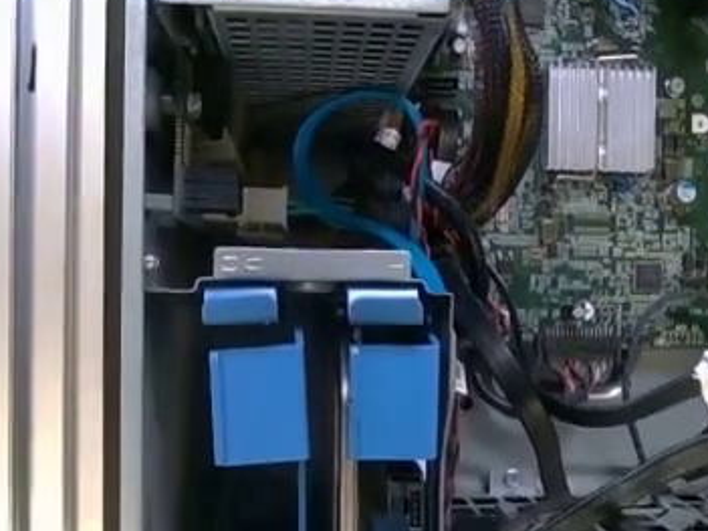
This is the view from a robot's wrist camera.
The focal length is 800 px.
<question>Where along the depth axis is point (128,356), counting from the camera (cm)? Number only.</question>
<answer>16.4</answer>
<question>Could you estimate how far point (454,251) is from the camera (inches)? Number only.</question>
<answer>9.7</answer>
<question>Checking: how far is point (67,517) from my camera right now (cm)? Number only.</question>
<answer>32.7</answer>
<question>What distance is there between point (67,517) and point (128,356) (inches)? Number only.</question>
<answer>7.8</answer>
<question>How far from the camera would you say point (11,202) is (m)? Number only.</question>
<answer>0.330</answer>
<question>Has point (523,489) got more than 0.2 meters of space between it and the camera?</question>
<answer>yes</answer>
